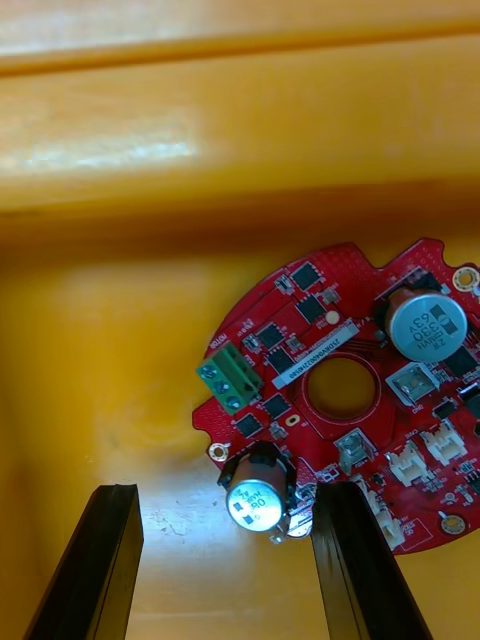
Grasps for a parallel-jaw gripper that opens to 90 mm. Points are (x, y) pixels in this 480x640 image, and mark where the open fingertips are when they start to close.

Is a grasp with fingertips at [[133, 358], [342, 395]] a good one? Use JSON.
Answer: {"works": true}

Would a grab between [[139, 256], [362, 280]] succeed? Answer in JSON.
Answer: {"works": false, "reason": "misses"}

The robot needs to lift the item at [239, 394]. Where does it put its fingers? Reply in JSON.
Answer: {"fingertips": [[194, 401], [275, 338]]}

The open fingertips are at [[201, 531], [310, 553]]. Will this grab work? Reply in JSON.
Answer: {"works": false, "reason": "misses"}

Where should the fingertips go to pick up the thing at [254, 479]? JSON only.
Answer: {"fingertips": [[160, 479], [361, 481]]}

